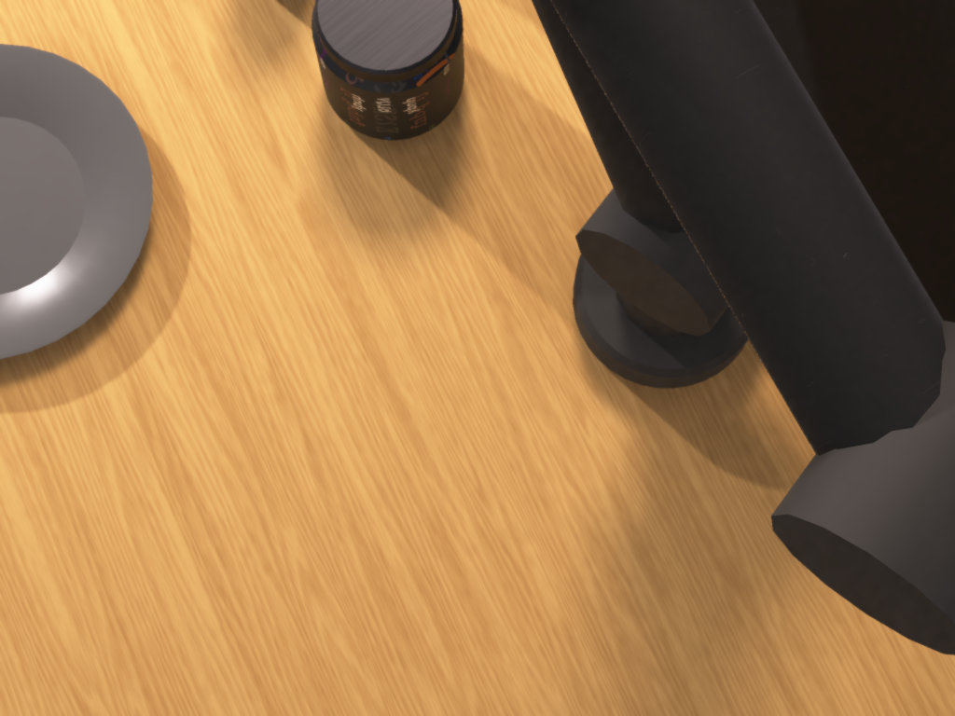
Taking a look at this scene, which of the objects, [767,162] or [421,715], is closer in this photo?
[767,162]

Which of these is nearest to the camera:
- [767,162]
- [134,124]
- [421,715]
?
[767,162]

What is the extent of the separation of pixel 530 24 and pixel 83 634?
46.6 centimetres

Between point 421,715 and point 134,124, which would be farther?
point 134,124

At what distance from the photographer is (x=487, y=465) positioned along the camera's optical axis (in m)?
1.039

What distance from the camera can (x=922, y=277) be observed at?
1.644m

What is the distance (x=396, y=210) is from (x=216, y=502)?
0.690 ft

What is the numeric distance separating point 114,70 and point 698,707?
532 mm

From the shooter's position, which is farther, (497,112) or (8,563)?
(497,112)

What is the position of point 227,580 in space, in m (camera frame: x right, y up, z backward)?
(-0.147, -0.130, -1.023)

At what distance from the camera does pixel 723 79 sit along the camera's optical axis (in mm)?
630

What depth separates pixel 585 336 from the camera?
1044 millimetres

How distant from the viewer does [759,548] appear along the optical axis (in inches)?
40.39

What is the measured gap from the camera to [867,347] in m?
0.622

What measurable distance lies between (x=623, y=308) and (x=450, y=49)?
0.594ft

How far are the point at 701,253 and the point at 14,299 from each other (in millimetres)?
546

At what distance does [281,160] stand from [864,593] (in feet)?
1.810

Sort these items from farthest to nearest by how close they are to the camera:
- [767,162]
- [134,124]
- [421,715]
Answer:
[134,124] > [421,715] > [767,162]

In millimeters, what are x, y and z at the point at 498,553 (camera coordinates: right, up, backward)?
(12, -115, -1026)

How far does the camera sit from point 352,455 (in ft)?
3.416

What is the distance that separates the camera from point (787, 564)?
40.29 inches

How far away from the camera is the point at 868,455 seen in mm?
621

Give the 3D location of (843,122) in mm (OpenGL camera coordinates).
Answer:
(348, 224, -1662)
